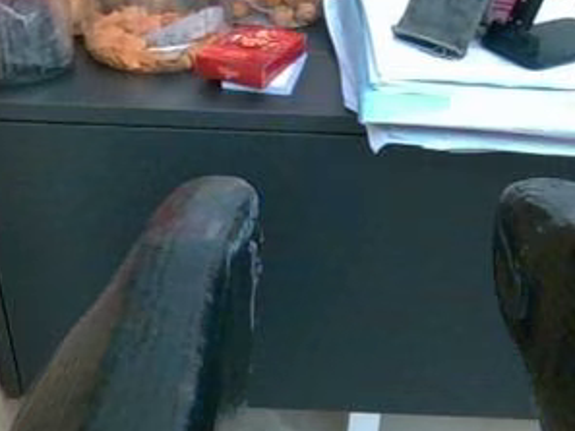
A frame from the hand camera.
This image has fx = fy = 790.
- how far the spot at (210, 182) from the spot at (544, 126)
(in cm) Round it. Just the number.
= 50
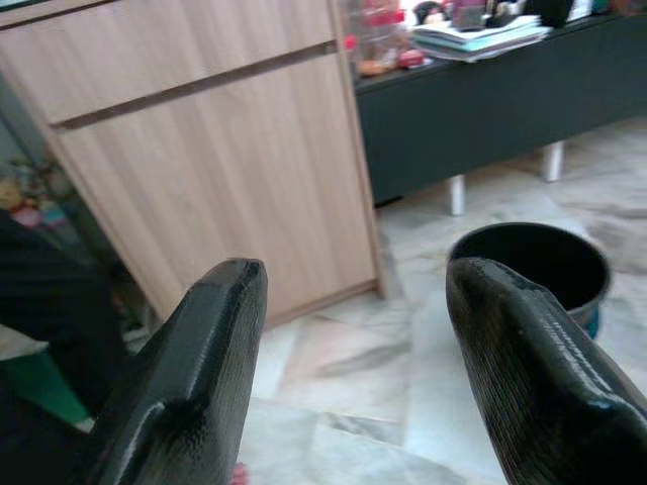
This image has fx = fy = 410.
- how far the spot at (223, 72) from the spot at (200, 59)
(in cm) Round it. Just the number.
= 4
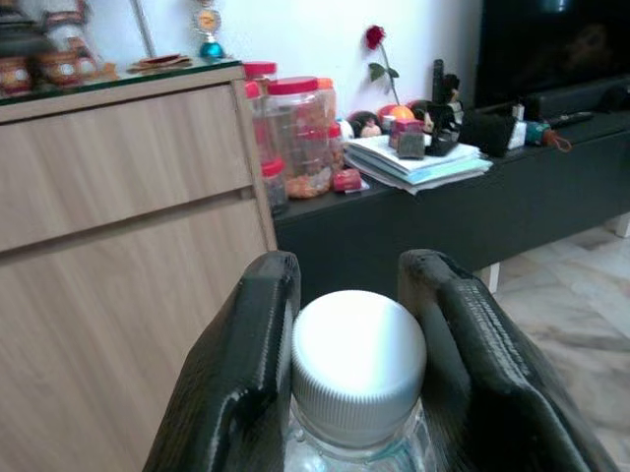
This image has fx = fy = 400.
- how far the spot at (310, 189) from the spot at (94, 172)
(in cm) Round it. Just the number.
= 48
